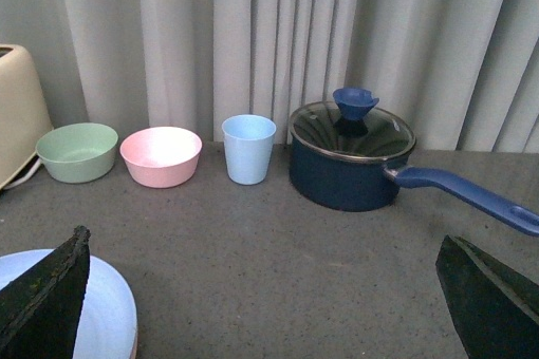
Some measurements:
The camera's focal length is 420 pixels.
Distance from the end of the fingers to the long handle at (x=407, y=176), please. Reply in plain English. Straight-line range from the fingertips to the long handle at (x=407, y=176): 44.6 cm.
